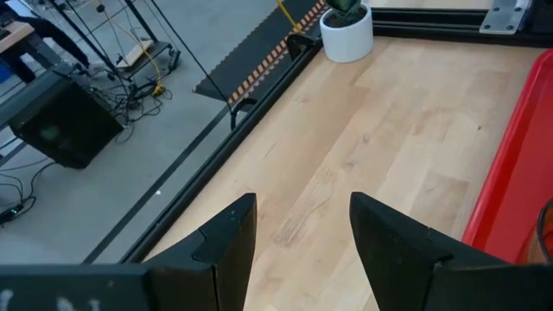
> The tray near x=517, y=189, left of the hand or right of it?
My answer: right.
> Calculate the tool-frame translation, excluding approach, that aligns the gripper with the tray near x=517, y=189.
Move 26.8 cm to the right and 8.9 cm down.
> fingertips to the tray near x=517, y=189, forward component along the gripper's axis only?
19.6 cm ahead.
